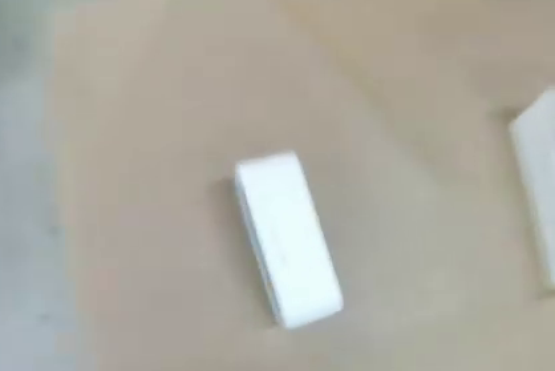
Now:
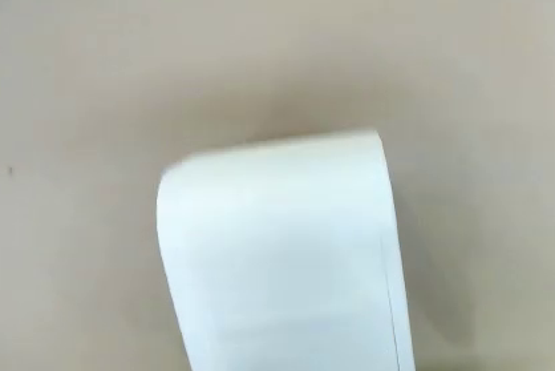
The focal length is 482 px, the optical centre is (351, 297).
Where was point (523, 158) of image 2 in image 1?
[338, 169]
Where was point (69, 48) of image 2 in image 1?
[159, 144]
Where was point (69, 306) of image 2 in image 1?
[163, 252]
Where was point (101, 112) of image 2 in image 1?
[177, 169]
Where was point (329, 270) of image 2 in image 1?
[283, 184]
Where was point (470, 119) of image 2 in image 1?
[316, 158]
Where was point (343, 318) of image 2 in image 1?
[288, 195]
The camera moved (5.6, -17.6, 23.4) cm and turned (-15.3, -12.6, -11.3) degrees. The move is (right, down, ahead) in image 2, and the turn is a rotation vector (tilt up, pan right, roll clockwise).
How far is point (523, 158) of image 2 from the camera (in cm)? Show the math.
In image 1: (338, 169)
Lens distortion: too large to triangulate
Estimated depth ≈ 15.5 cm
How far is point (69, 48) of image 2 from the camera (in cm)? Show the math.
In image 1: (159, 144)
Lens distortion: too large to triangulate
Estimated depth ≈ 14.1 cm
